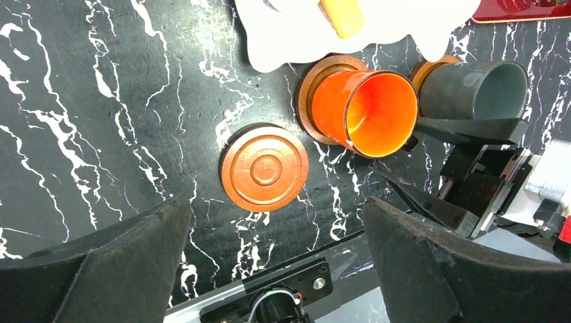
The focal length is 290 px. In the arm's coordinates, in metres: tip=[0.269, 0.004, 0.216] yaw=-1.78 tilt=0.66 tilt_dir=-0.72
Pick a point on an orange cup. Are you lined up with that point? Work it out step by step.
Orange cup: pixel (365, 100)
Where the gripper would land, going straight down: (214, 128)
Gap right in the image ≈ 0.177 m
Gap up in the image ≈ 0.028 m
Image right, in the arm's axes = (cos(yaw), sin(yaw)) = (cos(-1.78), sin(-1.78)) = (-0.208, -0.978)
Image up, in the arm's axes = (-sin(yaw), cos(yaw)) = (0.978, -0.208)
Move = gap right * image right + gap up * image up = 0.177 * (-0.208, -0.978) + 0.028 * (0.978, -0.208) = (-0.009, -0.179) m
Target = tip + move = (0.269, 0.004) + (-0.009, -0.179) = (0.260, -0.175) m
Distance to move = sqrt((-0.009)^2 + (-0.179)^2) = 0.179 m
Lined up (within 0.02 m)? 0.179 >= 0.02, so no
